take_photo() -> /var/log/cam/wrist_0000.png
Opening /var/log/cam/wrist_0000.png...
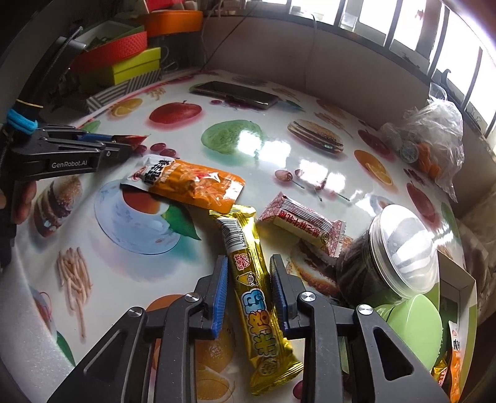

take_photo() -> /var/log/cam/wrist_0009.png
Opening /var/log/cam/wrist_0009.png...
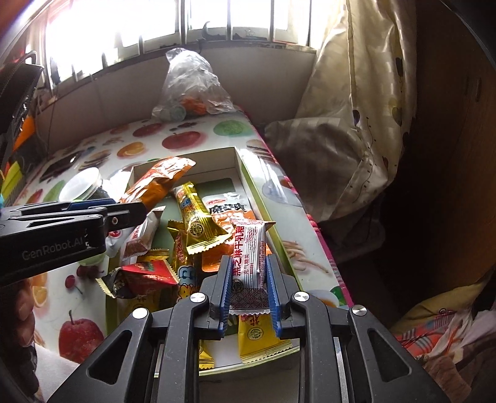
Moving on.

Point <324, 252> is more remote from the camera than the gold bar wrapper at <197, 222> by 1 inch.
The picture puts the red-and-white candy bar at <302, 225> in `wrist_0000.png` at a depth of 6 inches.
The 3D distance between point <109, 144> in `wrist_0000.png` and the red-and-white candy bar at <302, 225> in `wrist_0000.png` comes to 8 inches.
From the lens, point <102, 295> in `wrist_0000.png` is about 4 inches away.
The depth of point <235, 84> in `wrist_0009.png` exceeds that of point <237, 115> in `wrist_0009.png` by 3 inches.
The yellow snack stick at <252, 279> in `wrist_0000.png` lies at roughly 4 inches from the camera.
